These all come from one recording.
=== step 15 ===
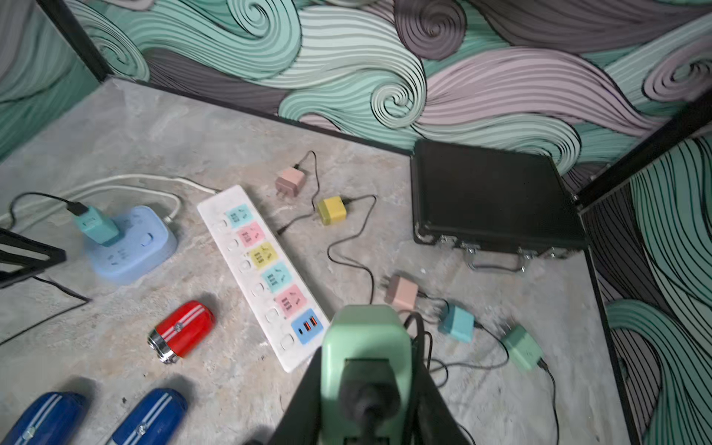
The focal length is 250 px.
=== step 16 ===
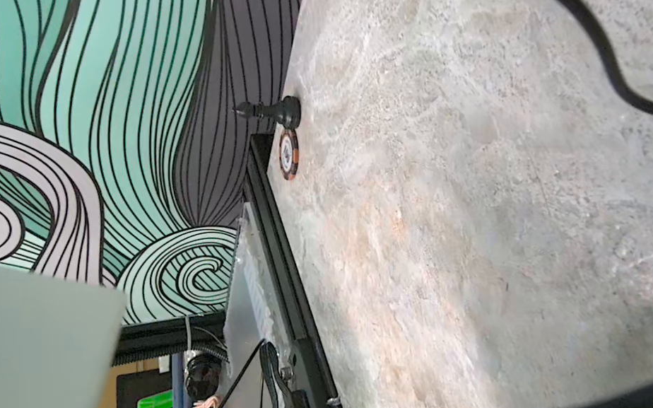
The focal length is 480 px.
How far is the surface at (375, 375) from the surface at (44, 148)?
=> 13.6 in
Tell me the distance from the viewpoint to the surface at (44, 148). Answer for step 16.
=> 17.4 in
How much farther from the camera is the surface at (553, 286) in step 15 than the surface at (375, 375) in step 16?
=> 8.0 in
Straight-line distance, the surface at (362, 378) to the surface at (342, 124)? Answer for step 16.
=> 5.6 in
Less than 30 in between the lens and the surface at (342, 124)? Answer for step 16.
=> yes
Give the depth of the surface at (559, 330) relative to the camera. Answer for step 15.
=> 16.8 in
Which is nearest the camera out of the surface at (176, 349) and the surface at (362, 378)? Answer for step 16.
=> the surface at (362, 378)
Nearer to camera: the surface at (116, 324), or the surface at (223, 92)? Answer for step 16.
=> the surface at (116, 324)
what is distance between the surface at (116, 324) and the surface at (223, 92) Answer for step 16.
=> 15.3 in
